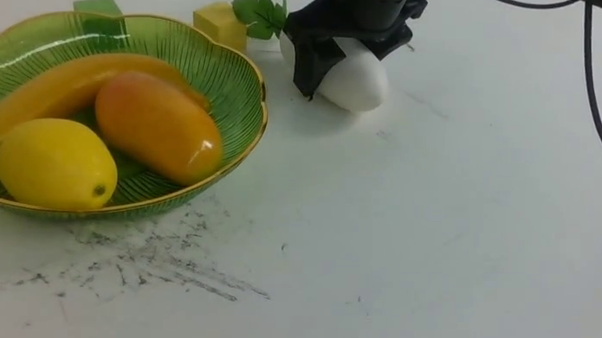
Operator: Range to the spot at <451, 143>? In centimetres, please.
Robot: 68.7
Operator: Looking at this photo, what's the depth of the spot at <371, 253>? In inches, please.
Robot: 22.9
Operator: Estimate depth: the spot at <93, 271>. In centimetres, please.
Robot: 53.8
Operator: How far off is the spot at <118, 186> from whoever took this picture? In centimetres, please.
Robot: 60.5
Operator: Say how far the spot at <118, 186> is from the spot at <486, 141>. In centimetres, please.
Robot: 31.6
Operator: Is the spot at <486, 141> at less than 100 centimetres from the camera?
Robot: yes
